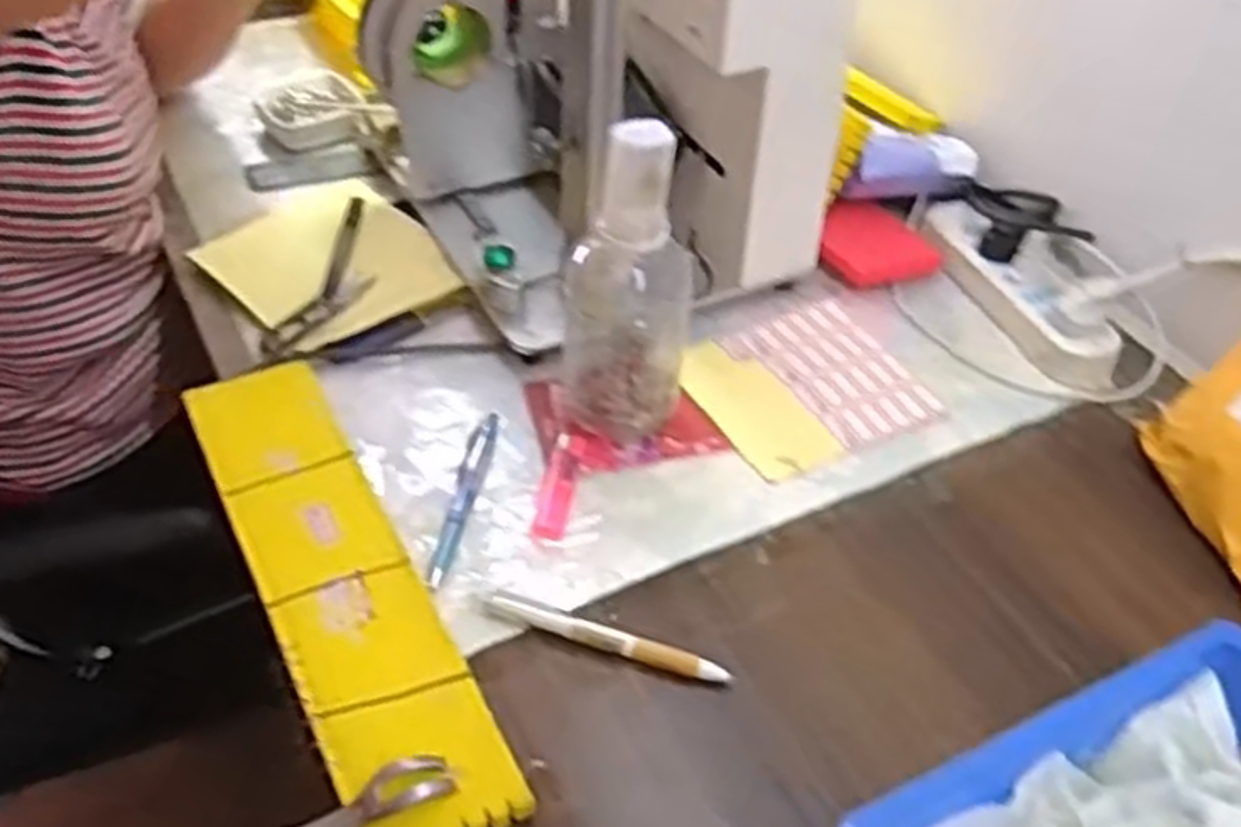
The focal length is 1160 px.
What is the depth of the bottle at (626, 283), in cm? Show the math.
Endpoints: (634, 119), (624, 450)
Physical span ≈ 19.8 cm
Apparent span = √((634 − 624)² + (450 − 119)²) = 331 px
Distance = focal length × physical span ÷ apparent span = 1160 × 19.8 ÷ 331 = 69.4 cm
